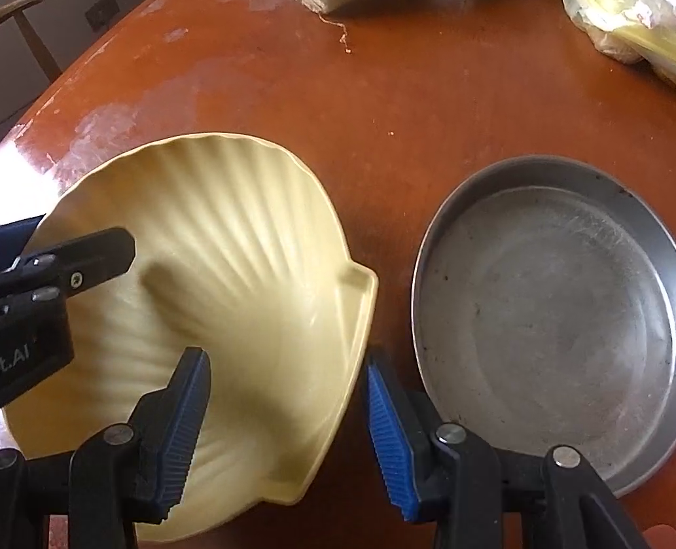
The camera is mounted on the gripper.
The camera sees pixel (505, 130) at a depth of 189 millimetres.
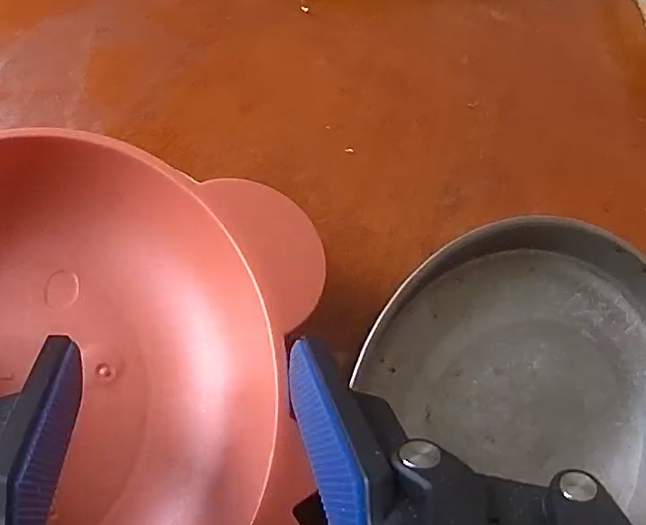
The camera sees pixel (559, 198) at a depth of 203 millimetres.
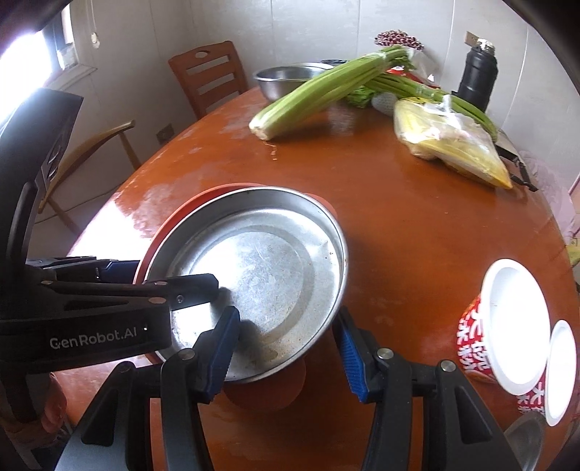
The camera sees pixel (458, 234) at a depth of 191 millimetres.
